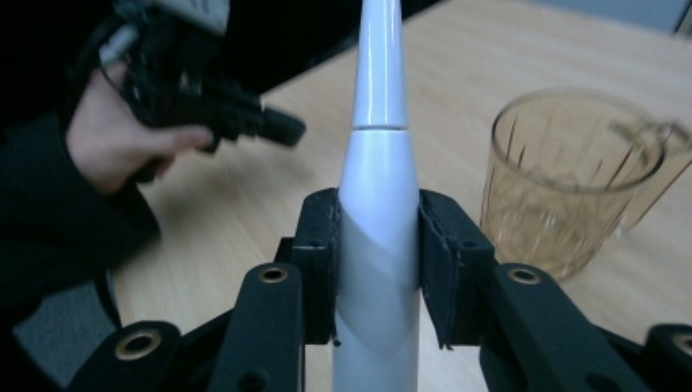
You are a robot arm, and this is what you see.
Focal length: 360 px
Q1. Is the point at (289,120) nearer the camera than the point at (353,203) is?
A1. no

Q2. Depth of the point at (555,118) from the viewer, in centimeters?
A2. 21.3

Q3. The point at (518,85): more than 29 cm from the lens or not?
A3. yes

